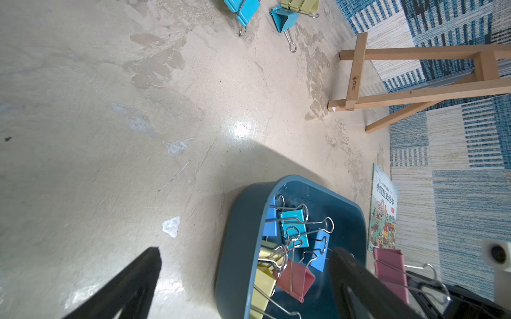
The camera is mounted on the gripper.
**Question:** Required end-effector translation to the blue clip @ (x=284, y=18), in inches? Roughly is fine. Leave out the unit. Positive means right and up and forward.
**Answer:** (2, 5, 11)

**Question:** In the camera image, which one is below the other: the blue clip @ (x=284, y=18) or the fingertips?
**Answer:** the fingertips

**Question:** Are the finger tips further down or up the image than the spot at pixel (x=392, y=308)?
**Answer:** up

